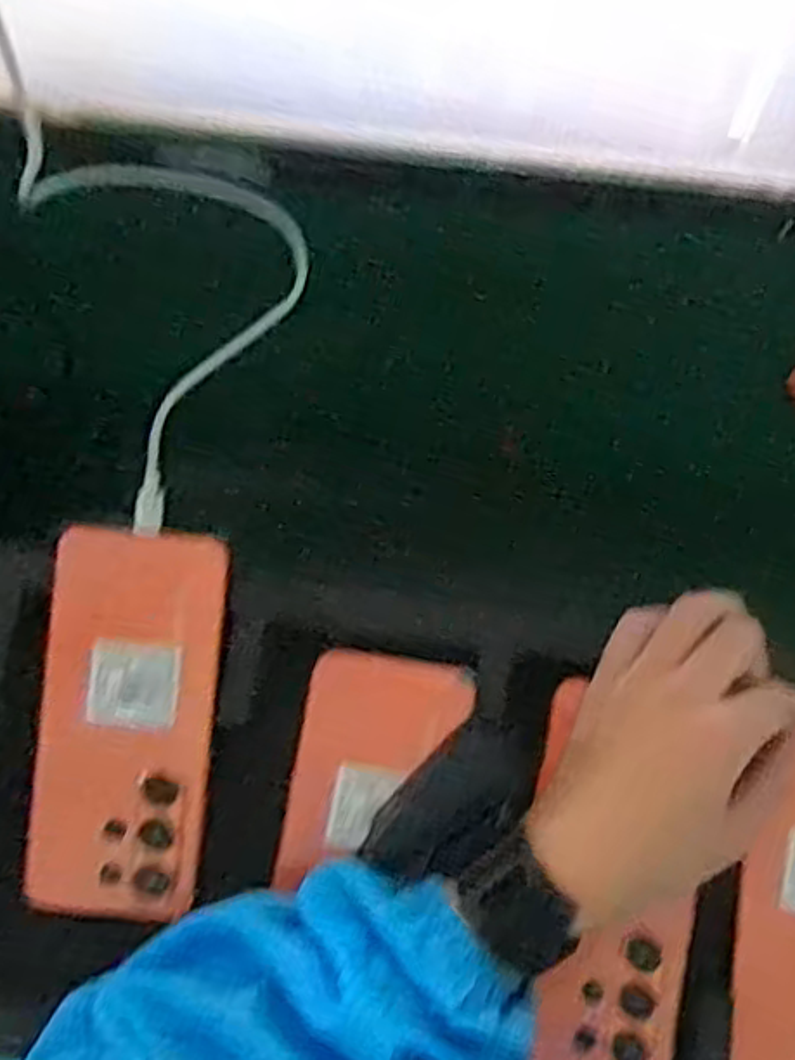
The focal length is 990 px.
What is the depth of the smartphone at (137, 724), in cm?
45.7
